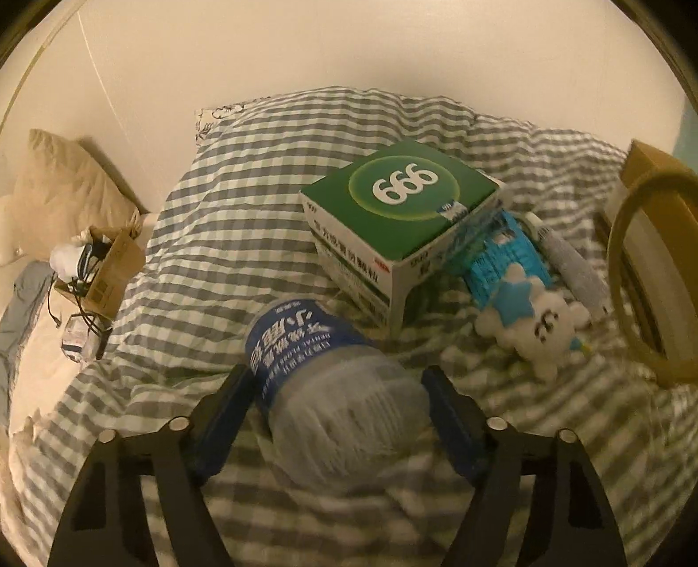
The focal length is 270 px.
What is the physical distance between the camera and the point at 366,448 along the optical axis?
0.08 m

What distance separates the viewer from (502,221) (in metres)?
0.20

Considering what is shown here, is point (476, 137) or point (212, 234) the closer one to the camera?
point (212, 234)

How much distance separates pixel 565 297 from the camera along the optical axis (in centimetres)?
16.6

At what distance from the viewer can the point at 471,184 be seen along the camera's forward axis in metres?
0.13

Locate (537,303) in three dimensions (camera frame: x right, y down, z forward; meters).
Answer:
(0.108, 0.010, 0.129)

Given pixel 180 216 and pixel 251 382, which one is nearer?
pixel 251 382

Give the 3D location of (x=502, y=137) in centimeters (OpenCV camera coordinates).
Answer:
(17.6, -16.9, 24.5)

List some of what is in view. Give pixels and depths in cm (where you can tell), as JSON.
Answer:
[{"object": "blue packet", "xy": [502, 256], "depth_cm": 18.9}, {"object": "white plush toy", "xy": [533, 327], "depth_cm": 12.6}, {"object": "blue label", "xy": [304, 340], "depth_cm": 10.5}, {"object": "beige pillow", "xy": [64, 181]}, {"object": "white tube", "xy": [569, 265], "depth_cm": 17.1}]

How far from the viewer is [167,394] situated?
0.12m

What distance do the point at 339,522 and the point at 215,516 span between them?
0.171 feet

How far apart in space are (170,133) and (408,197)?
0.48 meters

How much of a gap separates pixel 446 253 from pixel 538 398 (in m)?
0.10

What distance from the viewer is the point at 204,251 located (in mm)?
215

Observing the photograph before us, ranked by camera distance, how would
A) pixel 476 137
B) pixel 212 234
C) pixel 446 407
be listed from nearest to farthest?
1. pixel 446 407
2. pixel 212 234
3. pixel 476 137

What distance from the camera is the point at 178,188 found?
0.23 meters

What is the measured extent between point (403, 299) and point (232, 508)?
12.7 cm

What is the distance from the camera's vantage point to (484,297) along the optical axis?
0.18 meters
